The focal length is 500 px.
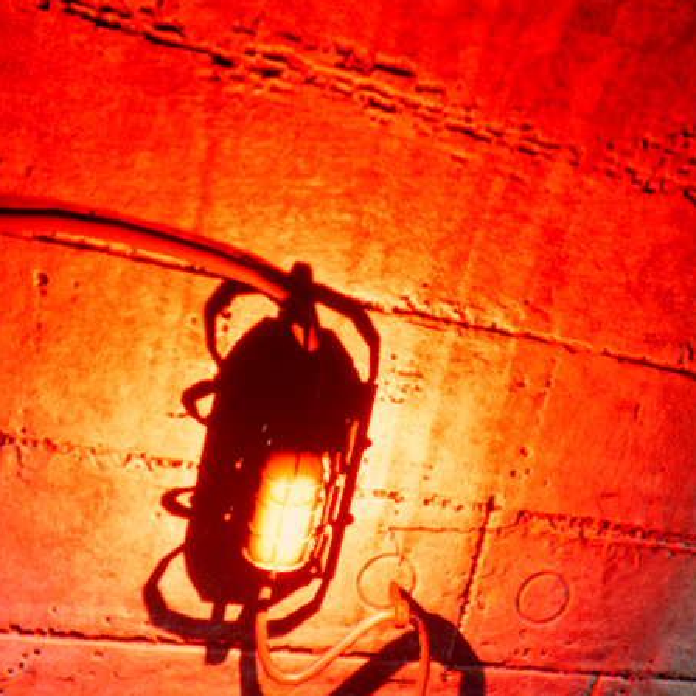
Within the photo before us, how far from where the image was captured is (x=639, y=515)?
3.27 feet

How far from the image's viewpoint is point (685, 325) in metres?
0.88

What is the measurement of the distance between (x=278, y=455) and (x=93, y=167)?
0.50 metres

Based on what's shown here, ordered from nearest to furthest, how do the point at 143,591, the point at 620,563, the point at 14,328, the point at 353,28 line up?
the point at 353,28, the point at 14,328, the point at 143,591, the point at 620,563

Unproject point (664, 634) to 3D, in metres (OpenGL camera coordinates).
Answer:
(0.69, -0.62, -1.06)

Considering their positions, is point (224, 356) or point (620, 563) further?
point (620, 563)

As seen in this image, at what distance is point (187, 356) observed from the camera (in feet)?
2.79

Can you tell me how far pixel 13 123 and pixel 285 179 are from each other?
0.38 meters

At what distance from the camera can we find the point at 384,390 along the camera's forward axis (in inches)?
35.0

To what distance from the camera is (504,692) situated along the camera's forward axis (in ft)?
3.46

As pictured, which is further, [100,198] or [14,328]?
[14,328]

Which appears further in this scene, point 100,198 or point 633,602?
point 633,602

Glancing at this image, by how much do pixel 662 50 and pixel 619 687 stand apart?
1241 mm

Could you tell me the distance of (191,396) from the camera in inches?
34.3

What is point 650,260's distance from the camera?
83 centimetres

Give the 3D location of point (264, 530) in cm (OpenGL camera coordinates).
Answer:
(-12, -26, -77)

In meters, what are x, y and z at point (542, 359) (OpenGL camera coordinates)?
(0.36, -0.02, -0.89)

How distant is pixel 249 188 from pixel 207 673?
871 millimetres

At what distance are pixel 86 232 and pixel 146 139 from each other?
0.55ft

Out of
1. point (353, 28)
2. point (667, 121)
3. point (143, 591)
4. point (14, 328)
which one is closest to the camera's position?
point (353, 28)

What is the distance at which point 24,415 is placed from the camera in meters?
0.86

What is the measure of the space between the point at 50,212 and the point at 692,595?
142 centimetres

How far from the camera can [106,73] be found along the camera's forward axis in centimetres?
69
